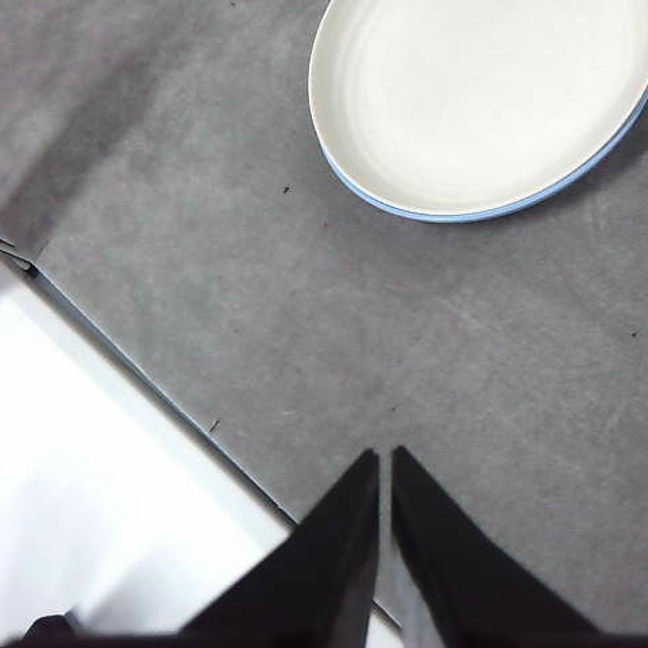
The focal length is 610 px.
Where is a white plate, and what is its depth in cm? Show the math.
Location: (459, 111)
Endpoints: (311, 110), (639, 110)
Size in pixels = 639 - 311 = 328 px
Real size ~ 18.7 cm
Distance from the camera = focal length * real size / size in pixels = 610 * 18.7 / 328 = 34.8 cm
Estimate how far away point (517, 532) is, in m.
0.289
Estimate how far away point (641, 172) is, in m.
0.319
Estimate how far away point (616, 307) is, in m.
0.303
